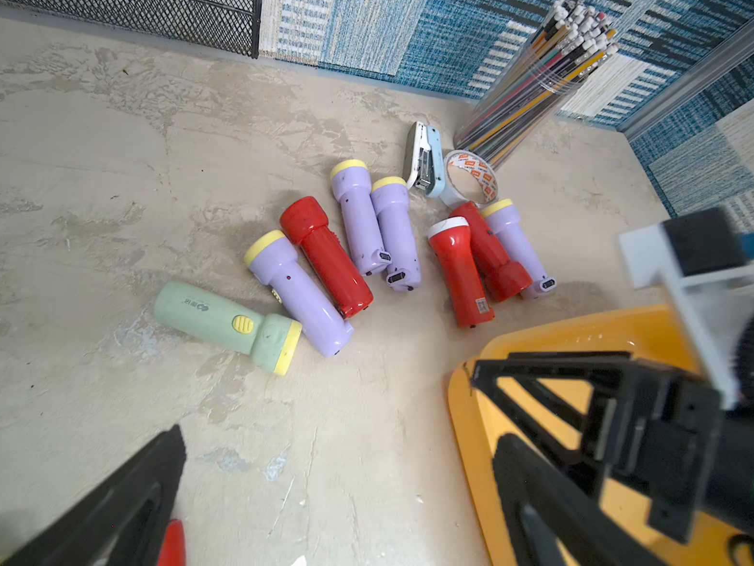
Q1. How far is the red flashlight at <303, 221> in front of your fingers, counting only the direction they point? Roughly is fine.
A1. 25cm

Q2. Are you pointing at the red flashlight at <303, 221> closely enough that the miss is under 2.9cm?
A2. no

